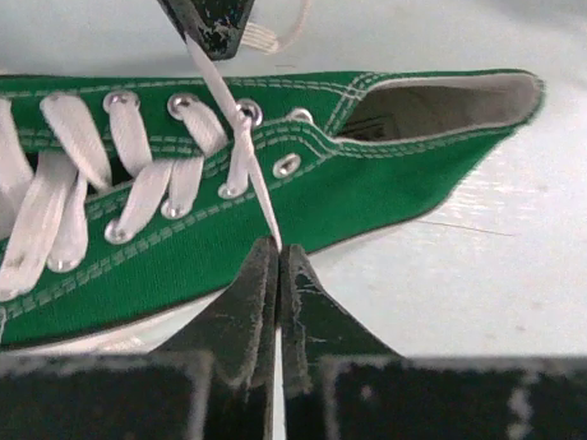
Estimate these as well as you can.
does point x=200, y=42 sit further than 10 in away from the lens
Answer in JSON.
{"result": false}
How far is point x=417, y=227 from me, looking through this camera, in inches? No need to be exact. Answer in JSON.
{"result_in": 10}
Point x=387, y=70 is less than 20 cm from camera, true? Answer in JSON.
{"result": false}
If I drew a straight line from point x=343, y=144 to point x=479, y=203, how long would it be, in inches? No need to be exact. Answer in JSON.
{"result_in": 5}
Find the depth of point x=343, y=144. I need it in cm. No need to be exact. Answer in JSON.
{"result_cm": 18}
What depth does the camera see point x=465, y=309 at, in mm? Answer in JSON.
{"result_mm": 274}
